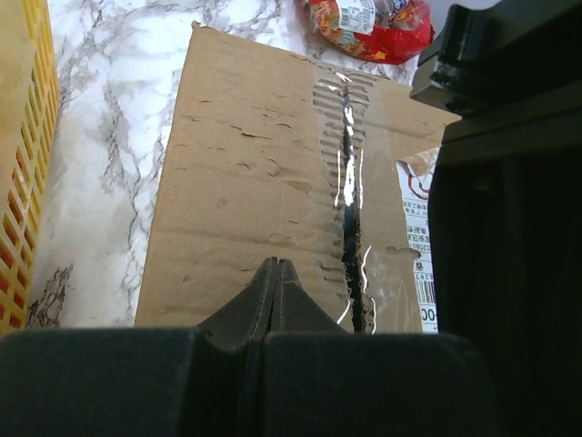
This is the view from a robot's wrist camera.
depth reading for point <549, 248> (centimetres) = 6.0
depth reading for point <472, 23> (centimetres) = 6.5
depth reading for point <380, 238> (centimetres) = 17.9
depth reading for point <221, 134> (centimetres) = 17.2
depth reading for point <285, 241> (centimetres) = 16.1
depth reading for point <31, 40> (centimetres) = 23.2
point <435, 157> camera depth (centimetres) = 21.6
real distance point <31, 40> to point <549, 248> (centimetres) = 30.3
